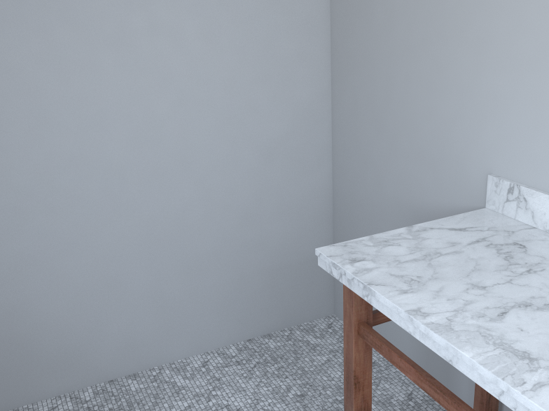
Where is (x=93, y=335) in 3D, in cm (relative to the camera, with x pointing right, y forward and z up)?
(-74, 258, -53)

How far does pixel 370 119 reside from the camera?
8.15ft

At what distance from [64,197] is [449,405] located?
1.62m

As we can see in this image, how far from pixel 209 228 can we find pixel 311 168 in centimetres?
54

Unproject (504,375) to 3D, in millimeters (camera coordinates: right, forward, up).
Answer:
(419, 1113, -310)

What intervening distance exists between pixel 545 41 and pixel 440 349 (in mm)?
919

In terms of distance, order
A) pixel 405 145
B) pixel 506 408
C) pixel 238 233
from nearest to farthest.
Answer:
pixel 506 408 < pixel 405 145 < pixel 238 233

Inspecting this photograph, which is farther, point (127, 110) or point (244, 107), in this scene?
point (244, 107)

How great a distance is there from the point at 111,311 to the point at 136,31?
1.12 metres

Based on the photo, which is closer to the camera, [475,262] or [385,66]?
[475,262]

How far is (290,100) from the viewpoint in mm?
2652

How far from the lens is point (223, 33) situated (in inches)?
96.3

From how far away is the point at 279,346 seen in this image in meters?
2.85

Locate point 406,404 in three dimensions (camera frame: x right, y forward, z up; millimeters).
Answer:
(516, 2407, -778)

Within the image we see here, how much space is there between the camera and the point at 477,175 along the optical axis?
1.98 meters

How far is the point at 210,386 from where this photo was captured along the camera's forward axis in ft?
8.48

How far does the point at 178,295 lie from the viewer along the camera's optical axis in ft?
8.83

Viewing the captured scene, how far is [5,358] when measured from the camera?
245 centimetres

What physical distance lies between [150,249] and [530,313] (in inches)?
64.9

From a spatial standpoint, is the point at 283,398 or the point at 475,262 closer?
the point at 475,262

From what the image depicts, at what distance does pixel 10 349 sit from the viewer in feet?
8.03

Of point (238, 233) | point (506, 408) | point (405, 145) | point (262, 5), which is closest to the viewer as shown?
point (506, 408)

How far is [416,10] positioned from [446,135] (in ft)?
1.46
